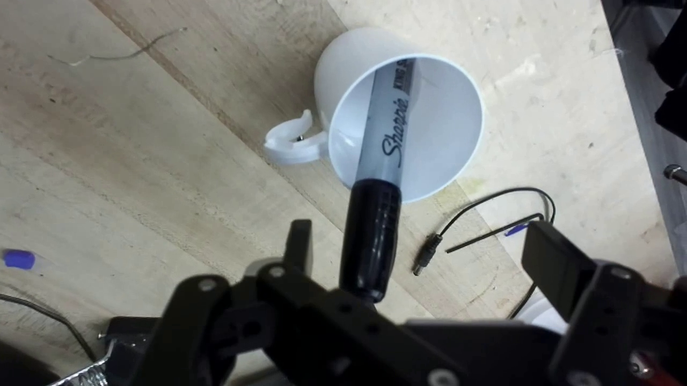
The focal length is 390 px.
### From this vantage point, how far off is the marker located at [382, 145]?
17.9cm, roughly.

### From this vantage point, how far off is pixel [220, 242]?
28.6cm, roughly.

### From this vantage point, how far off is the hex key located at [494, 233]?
33.6cm, roughly.

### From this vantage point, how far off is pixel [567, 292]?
13.0cm, roughly.

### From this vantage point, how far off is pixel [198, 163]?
25.1cm, roughly.

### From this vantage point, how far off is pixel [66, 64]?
20.6cm, roughly.

